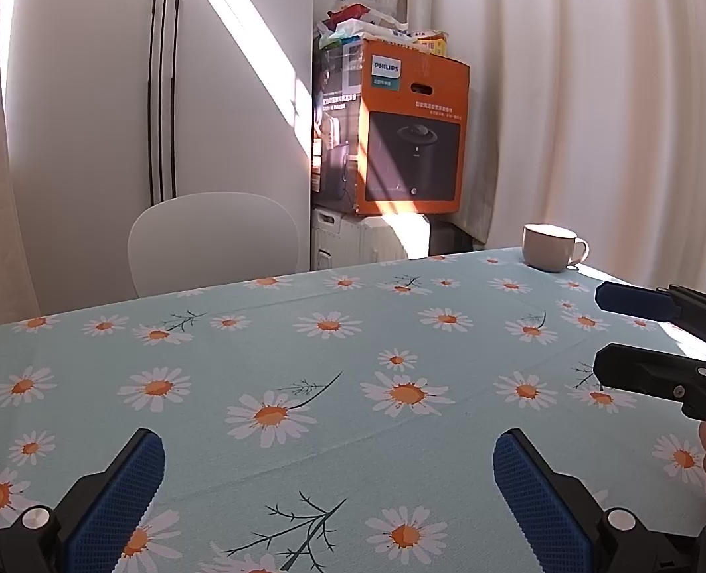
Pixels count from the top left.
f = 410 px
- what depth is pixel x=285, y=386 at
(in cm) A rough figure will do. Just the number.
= 31
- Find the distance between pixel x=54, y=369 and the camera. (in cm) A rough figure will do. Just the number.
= 29
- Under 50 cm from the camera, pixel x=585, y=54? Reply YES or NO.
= NO
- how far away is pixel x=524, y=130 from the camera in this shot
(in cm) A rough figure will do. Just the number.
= 116
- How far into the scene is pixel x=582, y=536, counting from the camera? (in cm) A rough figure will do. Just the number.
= 6
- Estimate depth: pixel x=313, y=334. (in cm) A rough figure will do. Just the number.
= 39
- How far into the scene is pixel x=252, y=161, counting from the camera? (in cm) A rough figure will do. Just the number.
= 122
